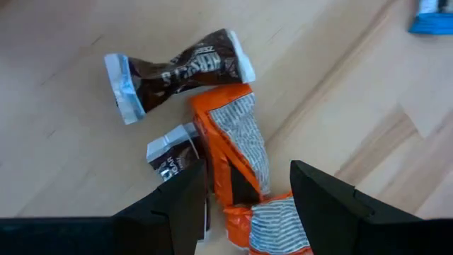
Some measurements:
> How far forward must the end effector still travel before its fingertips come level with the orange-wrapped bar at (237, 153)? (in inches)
Roughly 0.4 in
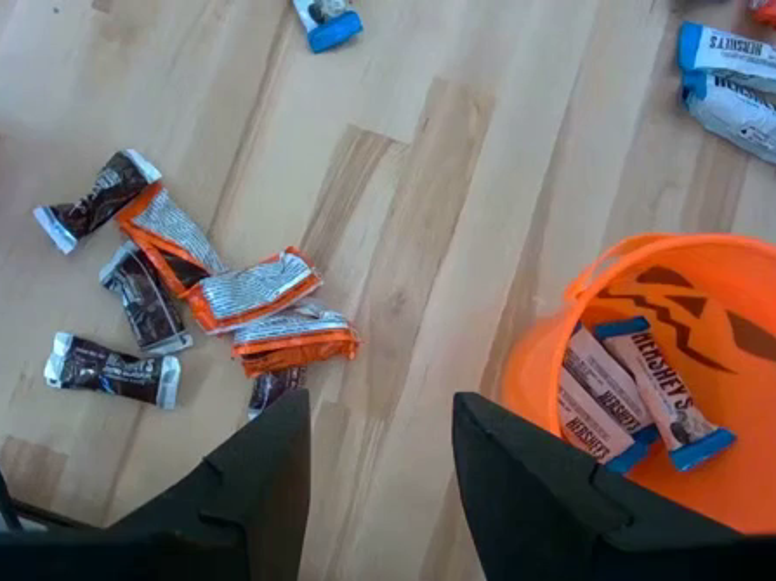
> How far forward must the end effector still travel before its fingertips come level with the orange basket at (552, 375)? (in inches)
Roughly 4.4 in
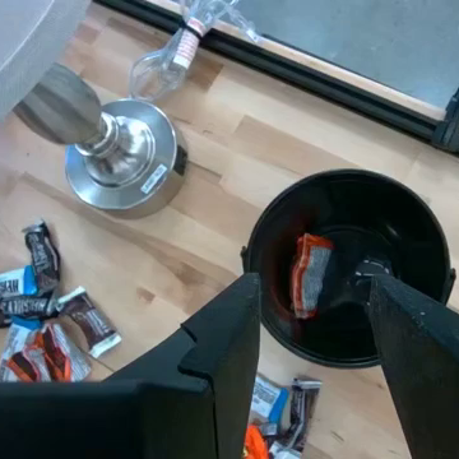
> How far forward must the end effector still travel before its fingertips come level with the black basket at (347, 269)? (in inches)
Roughly 10.9 in
